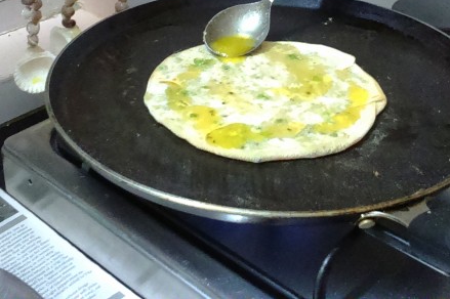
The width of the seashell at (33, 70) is 33 millimeters.
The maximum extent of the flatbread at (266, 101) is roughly 168 millimeters.
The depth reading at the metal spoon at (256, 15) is 741 millimeters.
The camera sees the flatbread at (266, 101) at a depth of 667 millimeters.
